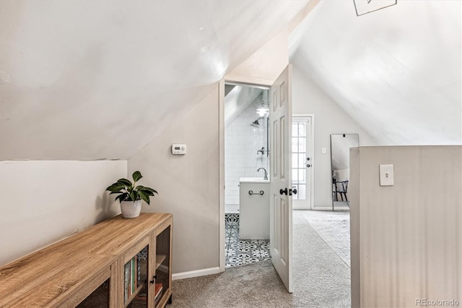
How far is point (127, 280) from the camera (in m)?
1.267
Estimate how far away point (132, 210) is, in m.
1.860
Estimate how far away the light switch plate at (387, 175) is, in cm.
144.9
